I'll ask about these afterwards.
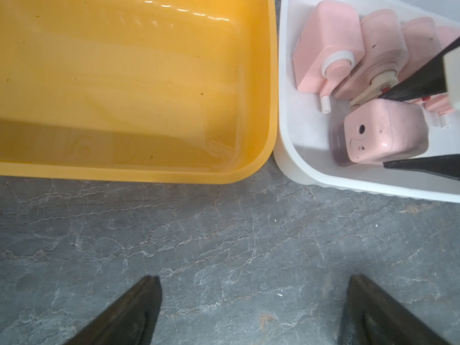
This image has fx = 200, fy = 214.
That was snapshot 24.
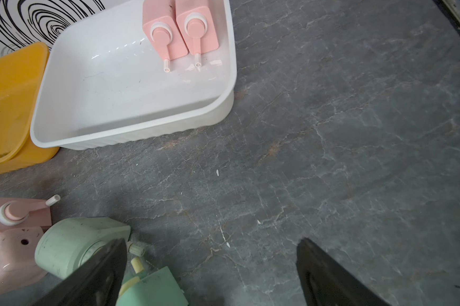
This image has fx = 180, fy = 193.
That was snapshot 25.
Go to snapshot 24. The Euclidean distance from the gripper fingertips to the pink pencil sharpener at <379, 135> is 0.181 meters.
